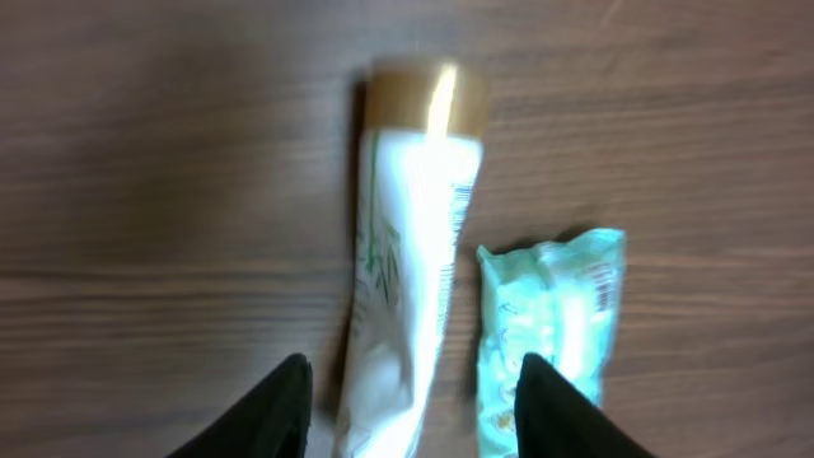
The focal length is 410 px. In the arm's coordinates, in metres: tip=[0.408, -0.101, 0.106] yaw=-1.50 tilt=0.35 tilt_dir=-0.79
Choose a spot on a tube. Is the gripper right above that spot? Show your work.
Tube: at (425, 107)
Spot straight below the gripper: (344, 249)
Offset right in the picture ≈ 0.025 m
Offset up in the picture ≈ 0.063 m
Picture right, in the arm's axes = (cos(yaw), sin(yaw)) = (cos(-1.50), sin(-1.50)) = (0.071, -0.997)
Picture up, in the arm's axes = (-sin(yaw), cos(yaw)) = (0.997, 0.071)
Move = offset right · picture right + offset up · picture up = 0.025 · (0.071, -0.997) + 0.063 · (0.997, 0.071) = (0.065, -0.020) m
Target = tip + move = (0.408, -0.101) + (0.065, -0.020) = (0.473, -0.121) m
Distance to move = √(0.065² + (-0.020)²) = 0.068 m
Lined up (within 0.02 m)? 0.068 ≥ 0.02, so no
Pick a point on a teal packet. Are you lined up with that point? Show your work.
Teal packet: at (552, 284)
Spot straight below the gripper: (344, 249)
Offset right in the picture ≈ 0.098 m
Offset up in the picture ≈ -0.016 m
Picture right, in the arm's axes = (cos(yaw), sin(yaw)) = (cos(-1.50), sin(-1.50)) = (0.071, -0.997)
Picture up, in the arm's axes = (-sin(yaw), cos(yaw)) = (0.997, 0.071)
Move = offset right · picture right + offset up · picture up = 0.098 · (0.071, -0.997) + (-0.016) · (0.997, 0.071) = (-0.009, -0.099) m
Target = tip + move = (0.408, -0.101) + (-0.009, -0.099) = (0.399, -0.200) m
Distance to move = √((-0.009)² + (-0.099)²) = 0.099 m
Lined up (within 0.02 m)? 0.099 ≥ 0.02, so no
